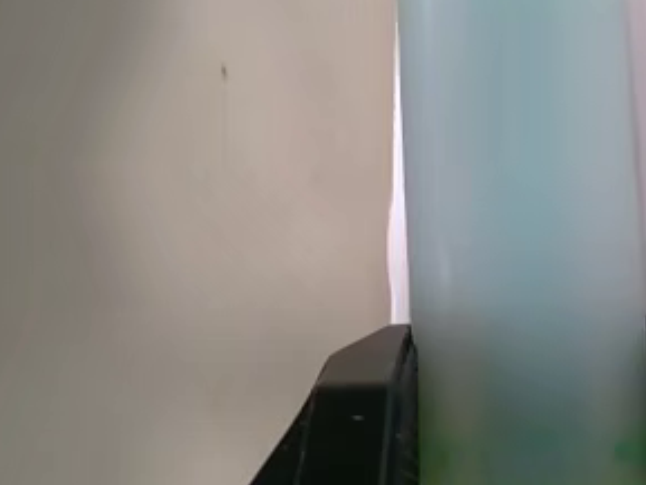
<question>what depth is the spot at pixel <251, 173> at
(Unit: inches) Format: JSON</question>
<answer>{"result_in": 7.4}</answer>
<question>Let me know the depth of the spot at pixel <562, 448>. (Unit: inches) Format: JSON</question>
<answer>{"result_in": 3.4}</answer>
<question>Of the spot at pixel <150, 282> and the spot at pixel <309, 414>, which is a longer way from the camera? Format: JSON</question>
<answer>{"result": "spot at pixel <150, 282>"}</answer>
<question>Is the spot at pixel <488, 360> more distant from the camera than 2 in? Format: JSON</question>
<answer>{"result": true}</answer>
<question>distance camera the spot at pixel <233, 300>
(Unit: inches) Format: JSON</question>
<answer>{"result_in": 7.0}</answer>
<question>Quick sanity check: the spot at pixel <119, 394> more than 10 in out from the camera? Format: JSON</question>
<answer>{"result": false}</answer>
